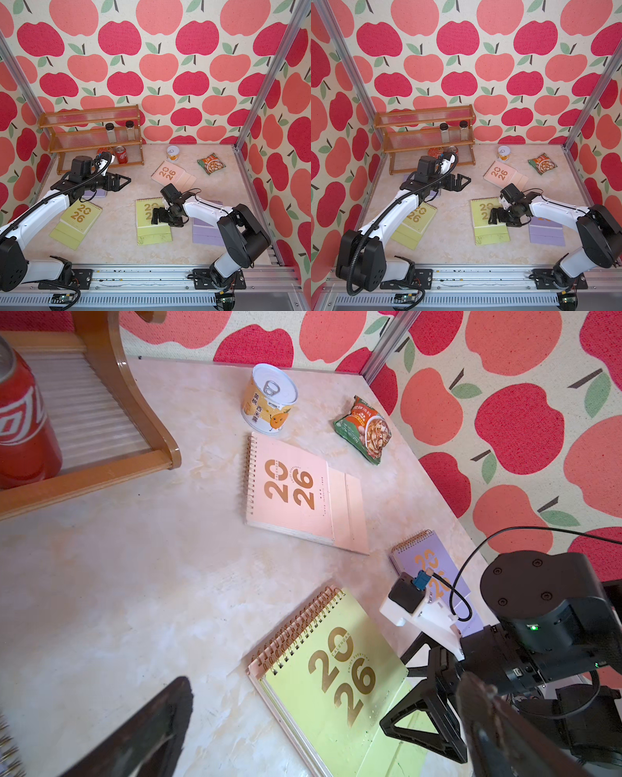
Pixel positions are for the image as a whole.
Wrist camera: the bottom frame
Query: What depth would a depth sensor at the camera report for the spot at 532,382?
Result: 50.9 centimeters
Query: Is it the pink calendar seen at 298,492 or the spot at 558,577 that's closer to the camera?
Result: the spot at 558,577
Query: Given the spot at 378,490 and the spot at 22,537, return the one farther from the camera.
Result: the spot at 378,490
Query: Please estimate how far the pink calendar seen at 298,492 lies from the spot at 376,544.
Result: 16.4 centimeters
